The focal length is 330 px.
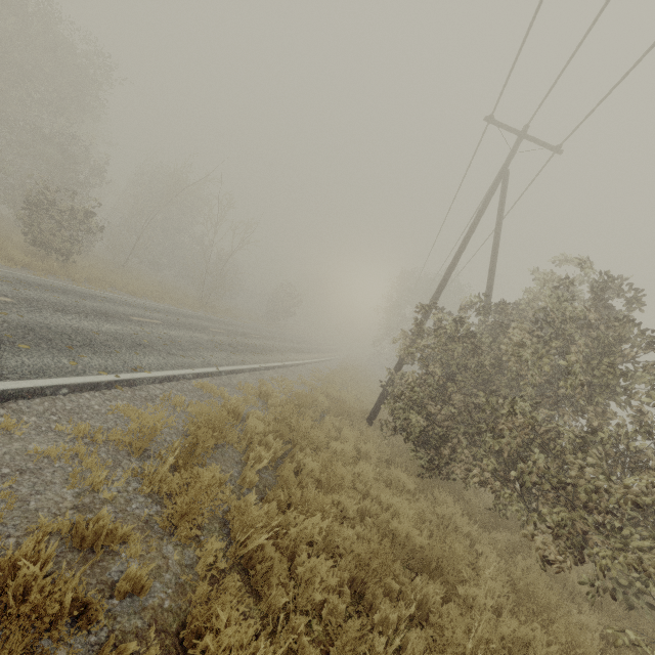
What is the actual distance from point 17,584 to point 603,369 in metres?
7.73

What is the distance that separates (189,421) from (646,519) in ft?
26.5

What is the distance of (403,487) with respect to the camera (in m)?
7.46

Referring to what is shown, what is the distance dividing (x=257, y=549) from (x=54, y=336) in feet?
19.4

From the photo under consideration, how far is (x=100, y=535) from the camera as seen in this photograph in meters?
2.92

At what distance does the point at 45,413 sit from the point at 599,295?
423 inches

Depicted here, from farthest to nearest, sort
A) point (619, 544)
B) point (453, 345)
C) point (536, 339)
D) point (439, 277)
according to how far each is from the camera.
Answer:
point (439, 277), point (453, 345), point (536, 339), point (619, 544)

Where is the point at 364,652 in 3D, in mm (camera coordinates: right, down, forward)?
(377, 3279, 3305)

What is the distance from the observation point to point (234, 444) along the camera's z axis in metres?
6.00

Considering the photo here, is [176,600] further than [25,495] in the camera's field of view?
No

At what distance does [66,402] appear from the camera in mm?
4852

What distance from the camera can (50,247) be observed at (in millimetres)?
15211

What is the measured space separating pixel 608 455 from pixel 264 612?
240 inches

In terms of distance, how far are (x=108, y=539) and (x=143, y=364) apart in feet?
16.4

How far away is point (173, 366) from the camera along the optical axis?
26.9ft

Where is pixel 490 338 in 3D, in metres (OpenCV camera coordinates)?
(4.65, 0.31, 9.32)

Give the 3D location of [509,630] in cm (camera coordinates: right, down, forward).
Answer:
(207, 346, 373)

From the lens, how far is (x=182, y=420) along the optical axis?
5902mm

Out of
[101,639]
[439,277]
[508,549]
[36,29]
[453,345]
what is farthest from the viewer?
[439,277]

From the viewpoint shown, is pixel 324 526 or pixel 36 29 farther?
pixel 36 29

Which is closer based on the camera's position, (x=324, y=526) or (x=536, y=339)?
(x=324, y=526)

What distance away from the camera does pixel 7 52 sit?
17.4 metres

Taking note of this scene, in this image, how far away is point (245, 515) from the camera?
12.4 feet
